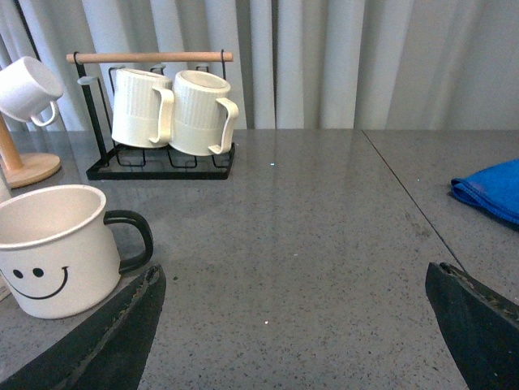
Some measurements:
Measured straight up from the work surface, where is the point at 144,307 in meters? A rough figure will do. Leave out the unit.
0.16
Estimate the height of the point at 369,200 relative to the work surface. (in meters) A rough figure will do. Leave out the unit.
0.00
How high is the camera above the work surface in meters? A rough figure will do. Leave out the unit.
0.23
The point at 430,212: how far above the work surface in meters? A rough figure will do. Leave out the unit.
0.00
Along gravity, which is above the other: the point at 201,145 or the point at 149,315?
point at 149,315
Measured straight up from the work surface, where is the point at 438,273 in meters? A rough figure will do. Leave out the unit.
0.16
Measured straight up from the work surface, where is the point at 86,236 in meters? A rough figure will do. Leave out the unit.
0.08
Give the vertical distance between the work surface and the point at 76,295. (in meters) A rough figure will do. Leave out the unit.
0.03
